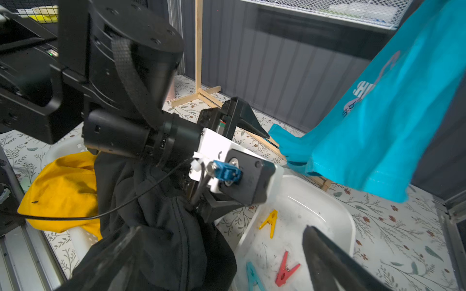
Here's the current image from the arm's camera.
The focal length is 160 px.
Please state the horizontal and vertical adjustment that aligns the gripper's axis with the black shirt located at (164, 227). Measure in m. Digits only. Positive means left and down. (+0.078, +0.090)
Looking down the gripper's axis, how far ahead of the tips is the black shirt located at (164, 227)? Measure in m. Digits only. 0.075
